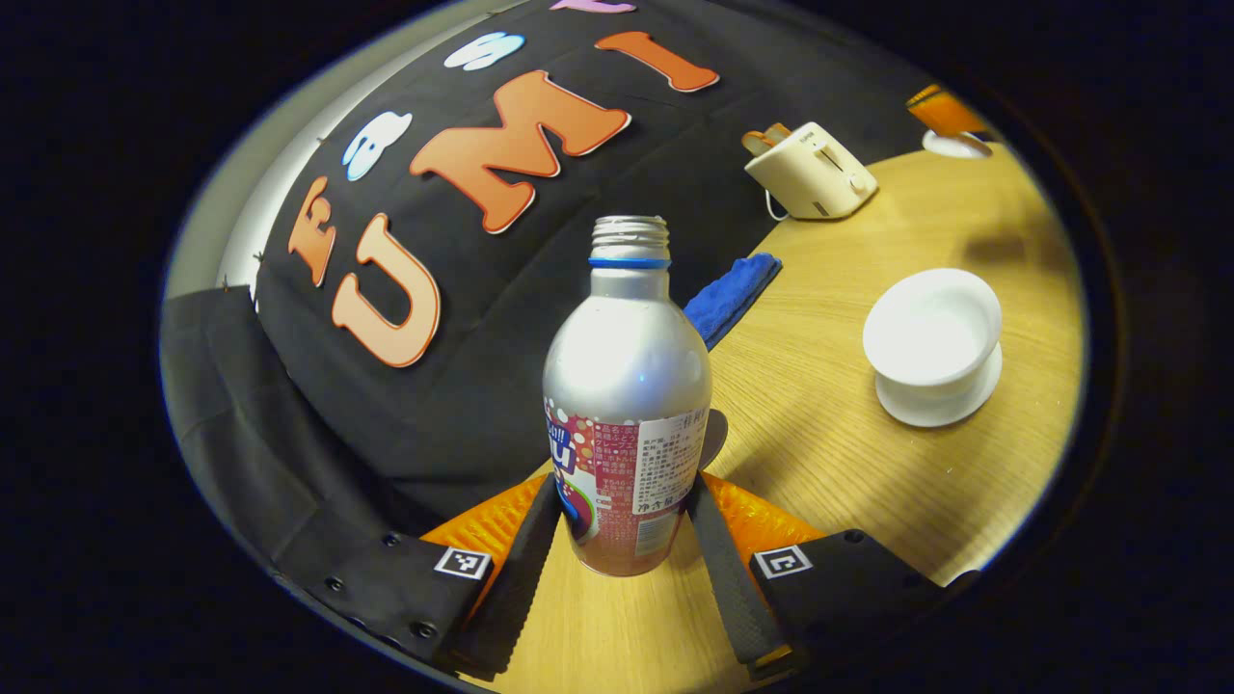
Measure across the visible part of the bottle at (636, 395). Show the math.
Physical size ≈ 5.5 cm
Endpoints: (544, 395), (710, 395)
Apparent size = 710 - 544 = 166 px
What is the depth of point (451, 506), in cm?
65.1
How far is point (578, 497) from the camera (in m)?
0.106
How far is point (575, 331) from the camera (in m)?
0.097
